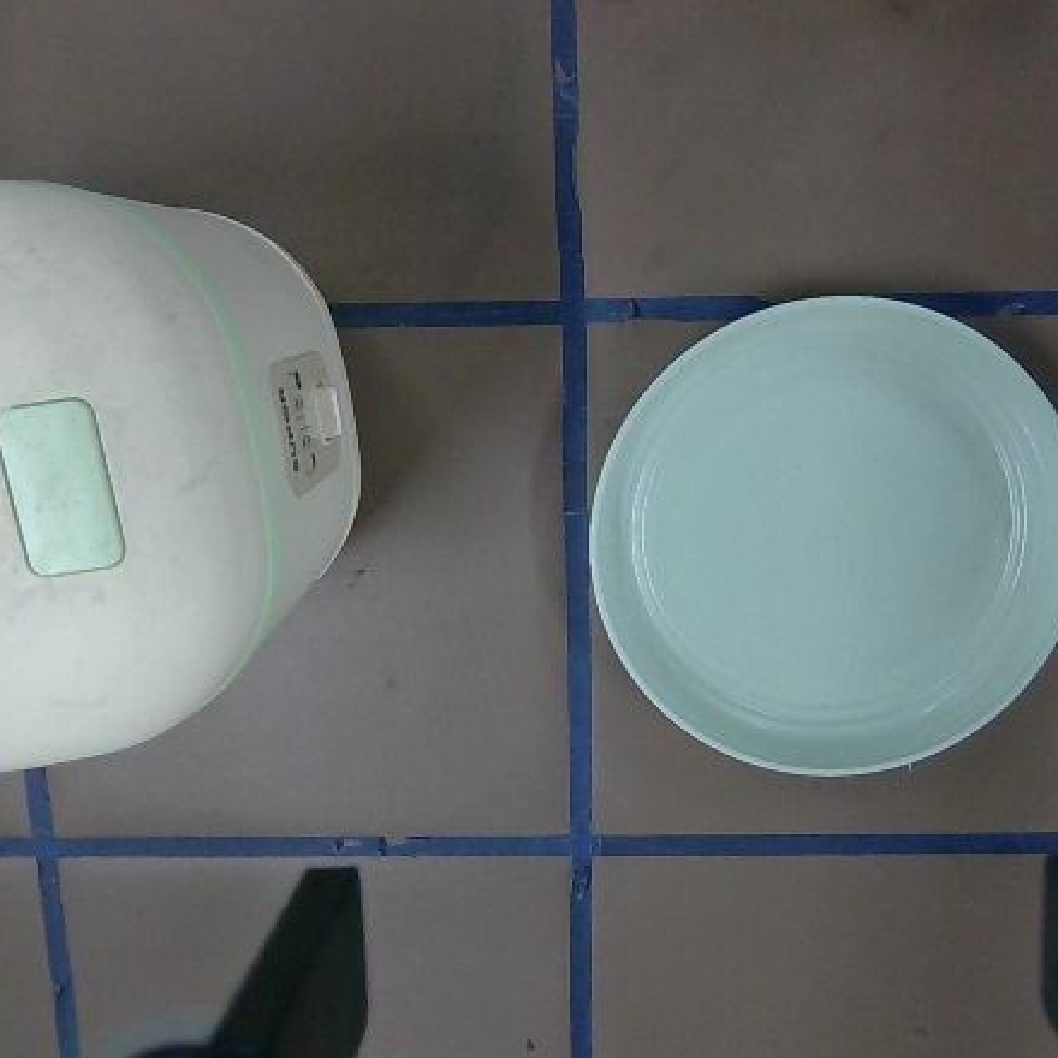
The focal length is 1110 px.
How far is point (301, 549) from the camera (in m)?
0.356
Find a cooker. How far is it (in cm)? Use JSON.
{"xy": [56, 484], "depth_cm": 28.6}
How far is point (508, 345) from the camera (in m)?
0.464
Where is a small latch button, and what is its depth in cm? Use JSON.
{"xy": [321, 417], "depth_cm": 38.6}
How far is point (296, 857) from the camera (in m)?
0.510
